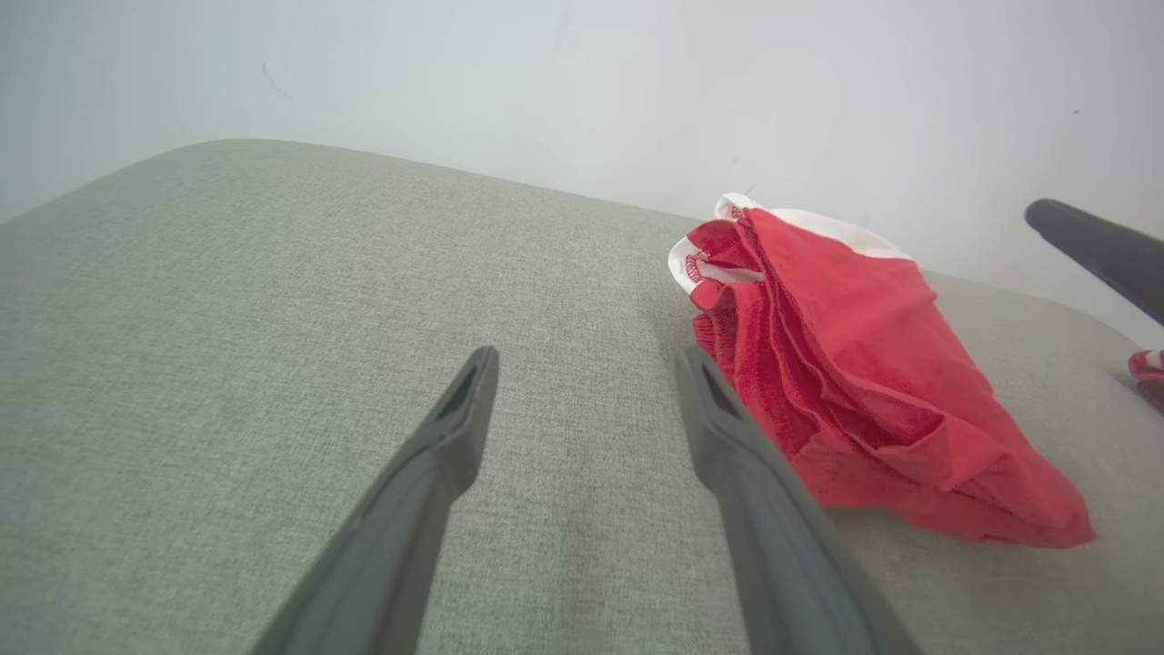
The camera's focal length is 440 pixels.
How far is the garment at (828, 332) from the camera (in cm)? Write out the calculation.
Real size ≈ 19.0 cm
Endpoints: (726, 196), (983, 540)
Apparent size = √((983 - 726)² + (540 - 196)²) = 429 px
Depth = focal length · real size / apparent size = 440 · 19.0 / 429 = 19.5 cm
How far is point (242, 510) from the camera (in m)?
0.144
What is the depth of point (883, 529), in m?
0.189
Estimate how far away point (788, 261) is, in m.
0.201
